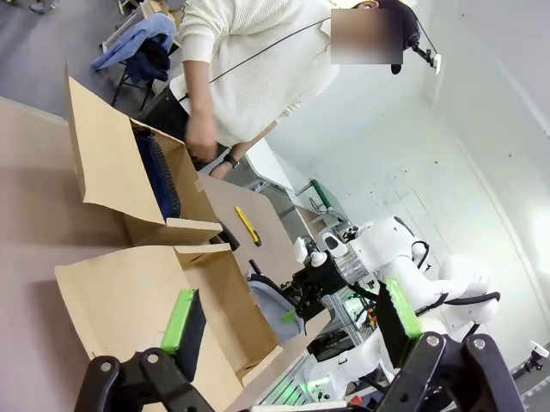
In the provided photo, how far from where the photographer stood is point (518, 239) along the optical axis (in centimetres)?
276.5

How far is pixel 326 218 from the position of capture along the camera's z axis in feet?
7.62

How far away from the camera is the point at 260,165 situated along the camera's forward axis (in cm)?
164.7

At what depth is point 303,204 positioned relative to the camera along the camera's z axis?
7.868 feet

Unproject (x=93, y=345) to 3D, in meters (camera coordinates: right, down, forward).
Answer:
(-0.193, 0.143, 0.270)

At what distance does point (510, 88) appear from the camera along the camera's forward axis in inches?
80.31

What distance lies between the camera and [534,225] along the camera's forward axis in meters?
2.47

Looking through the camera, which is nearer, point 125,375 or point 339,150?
point 125,375

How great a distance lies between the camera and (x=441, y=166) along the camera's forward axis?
10.206 ft

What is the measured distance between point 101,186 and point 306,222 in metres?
1.93

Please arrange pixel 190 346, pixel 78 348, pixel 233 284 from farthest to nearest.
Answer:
pixel 233 284, pixel 78 348, pixel 190 346

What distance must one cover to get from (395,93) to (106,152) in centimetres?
336.8

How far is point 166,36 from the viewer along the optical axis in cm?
207.2

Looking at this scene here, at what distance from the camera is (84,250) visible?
1.321 feet

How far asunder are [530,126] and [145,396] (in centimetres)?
312.1

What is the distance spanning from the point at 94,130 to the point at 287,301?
0.54 metres

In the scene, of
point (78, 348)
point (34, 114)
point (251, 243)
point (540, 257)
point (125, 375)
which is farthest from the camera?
point (540, 257)

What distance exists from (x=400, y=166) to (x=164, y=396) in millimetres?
3542

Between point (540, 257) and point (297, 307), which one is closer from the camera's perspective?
point (297, 307)

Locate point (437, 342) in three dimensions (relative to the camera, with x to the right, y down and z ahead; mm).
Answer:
(52, 42, 83)

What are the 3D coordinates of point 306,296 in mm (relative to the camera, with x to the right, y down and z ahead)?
(71, 192, 677)

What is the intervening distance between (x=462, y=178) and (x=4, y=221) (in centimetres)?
365.1

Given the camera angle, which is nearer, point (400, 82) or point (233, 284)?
point (233, 284)
